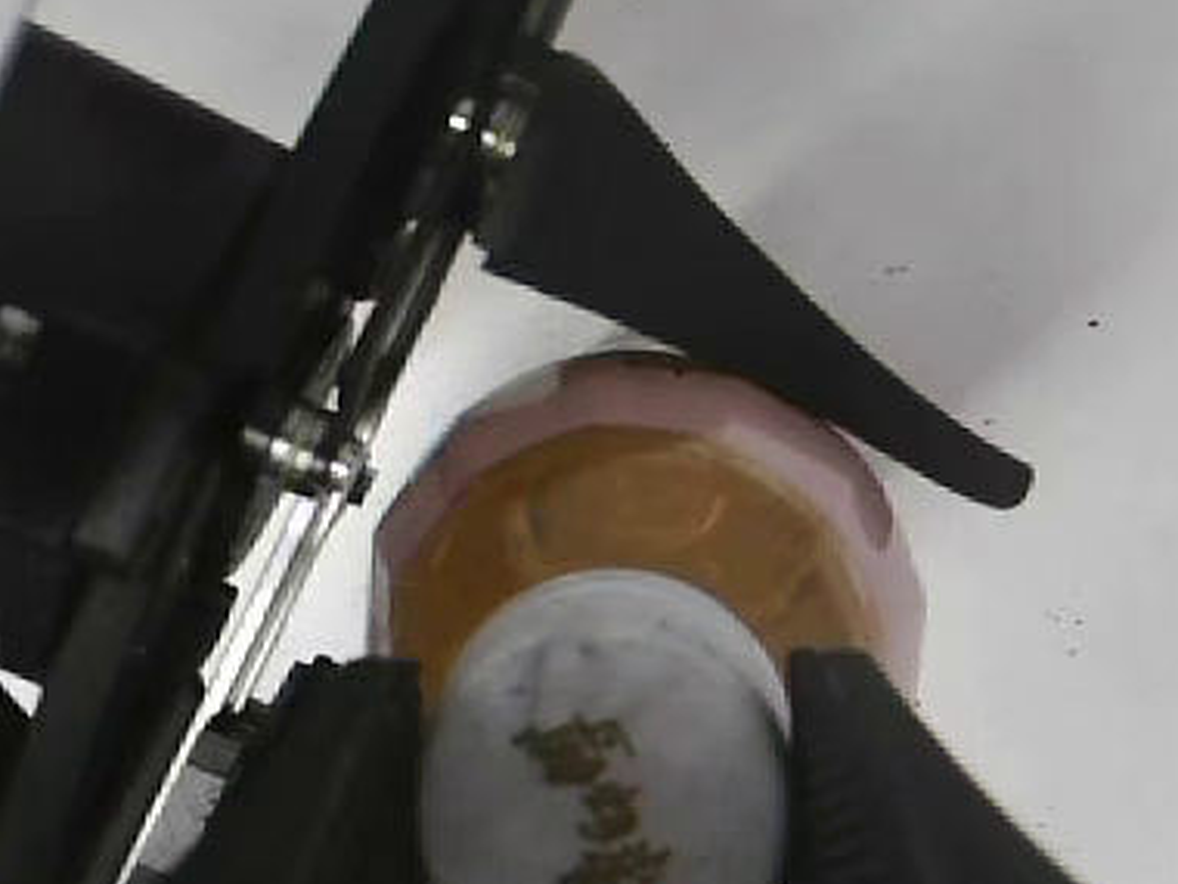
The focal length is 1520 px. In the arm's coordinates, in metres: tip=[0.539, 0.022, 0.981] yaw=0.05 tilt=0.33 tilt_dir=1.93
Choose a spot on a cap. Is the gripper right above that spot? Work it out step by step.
Cap: pixel (609, 783)
Going straight down, the gripper lands at: (609, 769)
Gap right in the image ≈ 0.000 m
Gap up in the image ≈ 0.004 m
Image right, in the arm's axes = (cos(yaw), sin(yaw)) = (cos(0.05), sin(0.05)) = (0.999, 0.050)
Image up, in the arm's axes = (-sin(yaw), cos(yaw)) = (-0.050, 0.999)
Move = gap right × image right + gap up × image up = 0.000 × (0.999, 0.050) + 0.004 × (-0.050, 0.999) = (0.000, 0.004) m
Goal = tip + move = (0.539, 0.022) + (0.000, 0.004) = (0.539, 0.026) m
Distance to move = √(0.000² + 0.004²) = 0.004 m
Lined up (within 0.02 m)? 0.004 < 0.02, so yes
